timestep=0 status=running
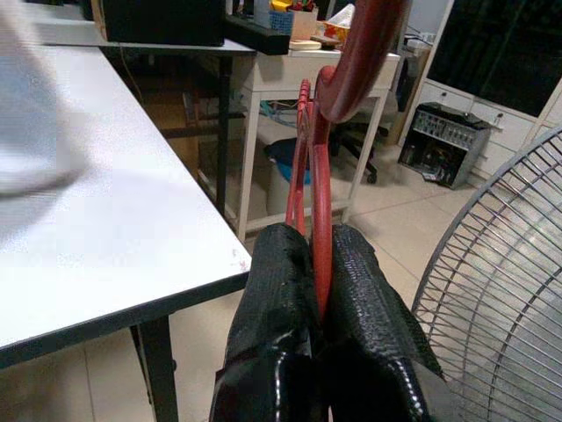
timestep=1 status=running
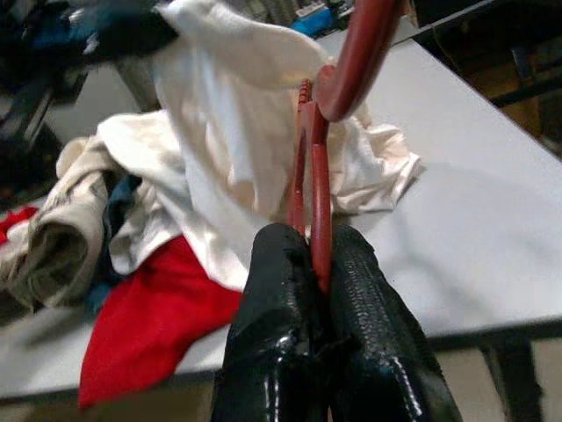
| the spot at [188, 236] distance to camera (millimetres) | 288 |
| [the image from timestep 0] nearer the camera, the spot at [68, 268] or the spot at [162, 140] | spot at [68, 268] |
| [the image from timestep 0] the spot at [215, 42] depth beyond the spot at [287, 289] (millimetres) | 892 |
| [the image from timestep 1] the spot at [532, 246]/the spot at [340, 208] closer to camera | spot at [532, 246] |
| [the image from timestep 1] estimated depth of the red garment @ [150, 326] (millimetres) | 269 |
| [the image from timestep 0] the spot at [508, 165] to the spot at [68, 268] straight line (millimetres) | 297 |
